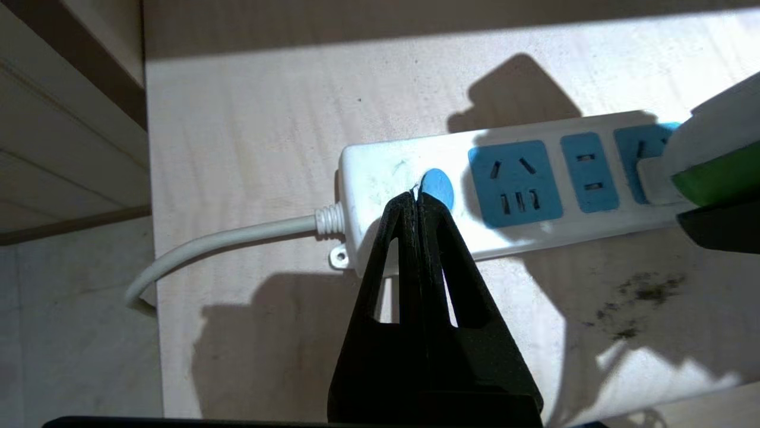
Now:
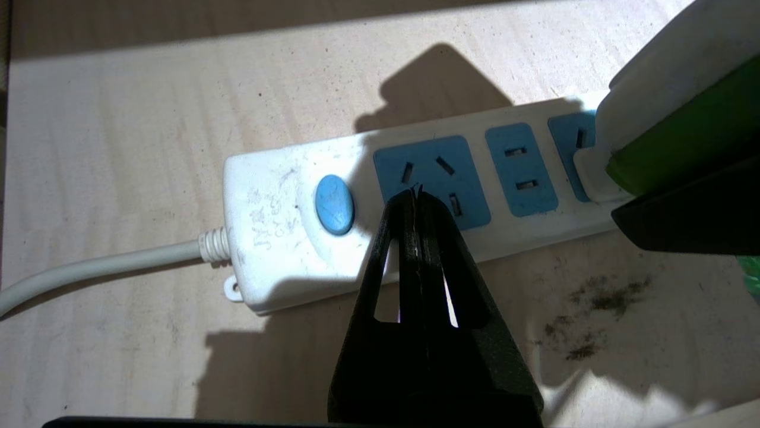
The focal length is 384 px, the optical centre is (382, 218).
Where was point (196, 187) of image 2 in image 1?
[309, 179]
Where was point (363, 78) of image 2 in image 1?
[447, 88]
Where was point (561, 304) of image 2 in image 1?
[611, 293]
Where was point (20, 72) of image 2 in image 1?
[154, 72]
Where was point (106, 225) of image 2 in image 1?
[235, 208]
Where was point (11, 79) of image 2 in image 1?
[148, 78]
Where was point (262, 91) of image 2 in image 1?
[361, 97]
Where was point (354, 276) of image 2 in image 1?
hidden
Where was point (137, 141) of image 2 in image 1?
[257, 137]
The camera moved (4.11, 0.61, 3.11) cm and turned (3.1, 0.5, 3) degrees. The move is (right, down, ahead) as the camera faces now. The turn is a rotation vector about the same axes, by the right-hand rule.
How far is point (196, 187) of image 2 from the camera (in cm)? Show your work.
In image 1: (309, 179)
Lens distortion: small
Corrected for the turn = (309, 179) rotated by (-3.1, -0.5, -3) degrees = (304, 204)
Parallax in x = 304 − 196 = 108 px
Pixels from centre = 304 − 382 = -78 px
Depth = (focal length × move right − pixels from centre × move ahead) / parallax = (384 × 4.11 − (-78) × 3.11) / 108 = (1578.24 − (-242.58)) / 108 = 1820.82 / 108 = 16.9 cm
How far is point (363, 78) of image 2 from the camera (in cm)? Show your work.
In image 1: (447, 88)
Lens distortion: small
Corrected for the turn = (447, 88) rotated by (-3.1, -0.5, -3) degrees = (436, 108)
Parallax in x = 436 − 363 = 73 px
Pixels from centre = 436 − 382 = 54 px
Depth = (focal length × move right − pixels from centre × move ahead) / parallax = (384 × 4.11 − 54 × 3.11) / 73 = (1578.24 − 167.94) / 73 = 1410.3 / 73 = 19.3 cm
